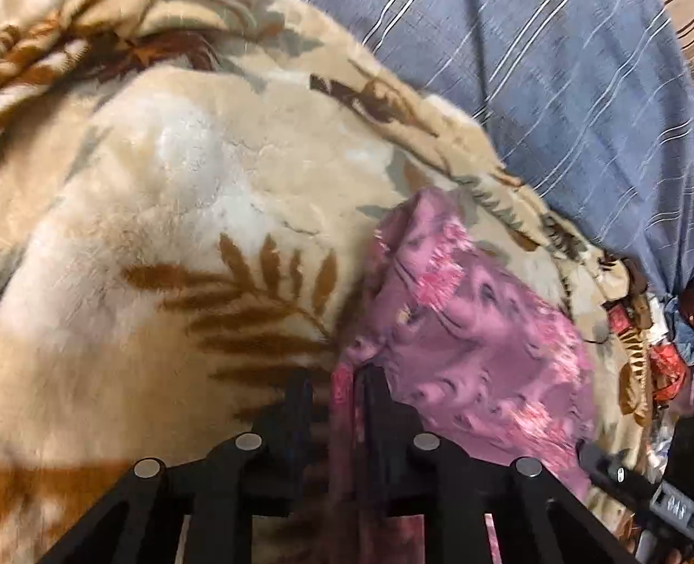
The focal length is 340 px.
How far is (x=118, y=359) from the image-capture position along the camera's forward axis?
0.320ft

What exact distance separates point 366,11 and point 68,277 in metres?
0.314

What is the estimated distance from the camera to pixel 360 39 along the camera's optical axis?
25.7cm

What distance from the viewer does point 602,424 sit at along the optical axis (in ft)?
0.971

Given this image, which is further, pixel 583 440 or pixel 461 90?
pixel 461 90

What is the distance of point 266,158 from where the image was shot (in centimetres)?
16.0

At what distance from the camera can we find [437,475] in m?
0.066

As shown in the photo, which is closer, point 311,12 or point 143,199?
point 143,199

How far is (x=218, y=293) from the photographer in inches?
5.15

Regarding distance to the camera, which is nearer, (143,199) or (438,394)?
(143,199)

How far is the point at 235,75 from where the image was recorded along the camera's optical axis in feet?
0.453

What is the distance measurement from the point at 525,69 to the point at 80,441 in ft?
1.492

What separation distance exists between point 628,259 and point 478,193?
41.4 cm

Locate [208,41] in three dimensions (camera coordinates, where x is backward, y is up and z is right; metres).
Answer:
(-0.160, 0.152, -0.086)

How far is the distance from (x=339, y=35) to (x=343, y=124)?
0.113m

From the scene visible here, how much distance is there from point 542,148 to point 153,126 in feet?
1.354

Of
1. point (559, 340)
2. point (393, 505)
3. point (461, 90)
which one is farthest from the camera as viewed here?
point (461, 90)

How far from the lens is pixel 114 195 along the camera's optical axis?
0.301ft

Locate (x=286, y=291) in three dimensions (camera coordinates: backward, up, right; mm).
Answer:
(-149, -4, -27)

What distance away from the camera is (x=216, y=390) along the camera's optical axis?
11.7 cm

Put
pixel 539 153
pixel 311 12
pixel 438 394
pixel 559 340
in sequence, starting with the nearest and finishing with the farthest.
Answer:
pixel 438 394
pixel 559 340
pixel 311 12
pixel 539 153

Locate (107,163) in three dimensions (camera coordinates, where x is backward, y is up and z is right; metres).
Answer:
(-0.091, 0.042, -0.083)

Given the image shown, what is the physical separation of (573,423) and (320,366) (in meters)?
0.168
